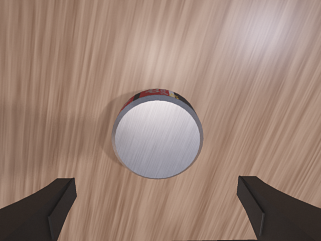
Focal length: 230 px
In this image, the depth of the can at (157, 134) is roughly 8 inches.
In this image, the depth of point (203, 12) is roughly 8 inches.
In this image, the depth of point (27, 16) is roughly 8 inches.
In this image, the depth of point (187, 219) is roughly 11 inches.
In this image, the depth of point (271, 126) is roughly 10 inches.
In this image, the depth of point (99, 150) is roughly 10 inches.
